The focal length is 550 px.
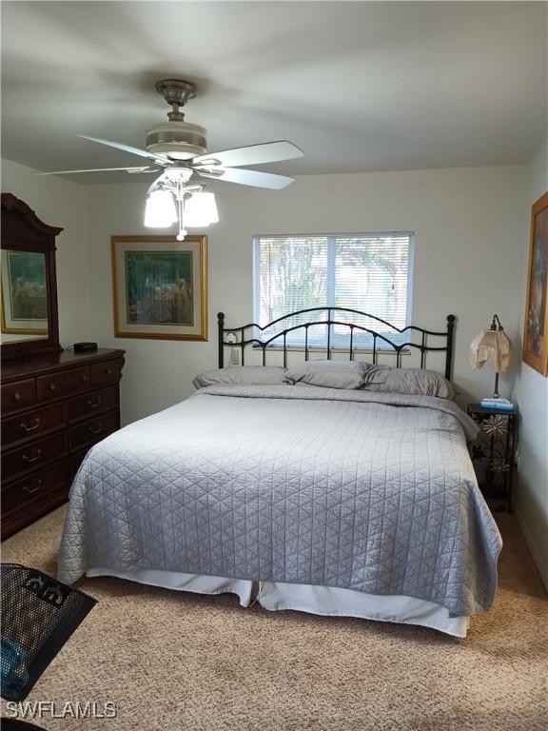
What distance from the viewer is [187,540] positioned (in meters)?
2.56

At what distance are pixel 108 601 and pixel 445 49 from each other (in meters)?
2.78

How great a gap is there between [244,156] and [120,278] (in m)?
2.69

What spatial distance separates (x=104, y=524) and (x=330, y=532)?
3.61 ft

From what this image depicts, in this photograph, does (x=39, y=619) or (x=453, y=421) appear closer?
(x=39, y=619)

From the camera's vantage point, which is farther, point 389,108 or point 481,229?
point 481,229

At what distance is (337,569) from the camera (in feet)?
7.93

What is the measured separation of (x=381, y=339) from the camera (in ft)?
14.1

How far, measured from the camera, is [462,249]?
403cm

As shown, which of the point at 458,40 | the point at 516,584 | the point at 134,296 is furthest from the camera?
the point at 134,296

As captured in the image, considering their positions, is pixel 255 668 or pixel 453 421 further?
pixel 453 421

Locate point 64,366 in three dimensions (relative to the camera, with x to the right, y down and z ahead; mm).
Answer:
(-1437, 10, 3740)

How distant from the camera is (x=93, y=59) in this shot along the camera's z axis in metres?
2.11

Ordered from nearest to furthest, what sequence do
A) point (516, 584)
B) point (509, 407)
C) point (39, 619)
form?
point (39, 619) < point (516, 584) < point (509, 407)

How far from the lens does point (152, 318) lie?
4715 millimetres

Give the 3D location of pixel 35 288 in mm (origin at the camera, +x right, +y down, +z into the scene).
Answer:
(-1767, -568, 4047)

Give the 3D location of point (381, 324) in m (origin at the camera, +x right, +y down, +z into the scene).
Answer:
(0.85, -0.33, 4.30)

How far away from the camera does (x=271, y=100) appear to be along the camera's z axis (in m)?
2.55

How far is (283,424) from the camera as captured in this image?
3100mm

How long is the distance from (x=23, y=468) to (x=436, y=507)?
2.50 metres

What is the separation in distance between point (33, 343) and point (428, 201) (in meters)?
3.10

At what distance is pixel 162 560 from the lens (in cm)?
261

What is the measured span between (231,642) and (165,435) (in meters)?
1.04
